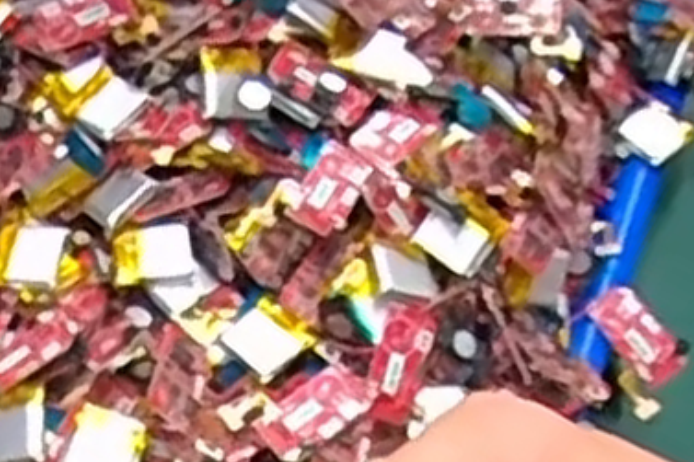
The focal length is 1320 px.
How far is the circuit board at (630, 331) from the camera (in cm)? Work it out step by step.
Endpoints: (600, 295), (675, 377)
Real size ≈ 3.3 cm
Size in pixels = √((675 - 600)² + (377 - 295)²) = 111 px
Depth = focal length × real size / size in pixels = 1320 × 3.3 / 111 = 39.2 cm
